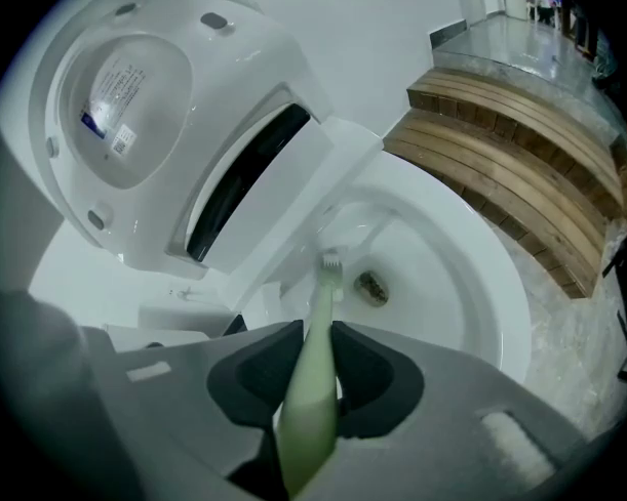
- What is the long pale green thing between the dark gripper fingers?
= A brush-like tool
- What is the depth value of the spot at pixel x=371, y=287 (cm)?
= 40.5
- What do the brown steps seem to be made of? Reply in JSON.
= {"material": "wood"}
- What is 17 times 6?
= 102
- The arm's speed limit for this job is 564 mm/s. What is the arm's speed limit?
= The arm's speed limit is 564 mm/s.
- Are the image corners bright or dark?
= Dark
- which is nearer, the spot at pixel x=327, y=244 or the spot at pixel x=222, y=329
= spot at pixel x=327, y=244
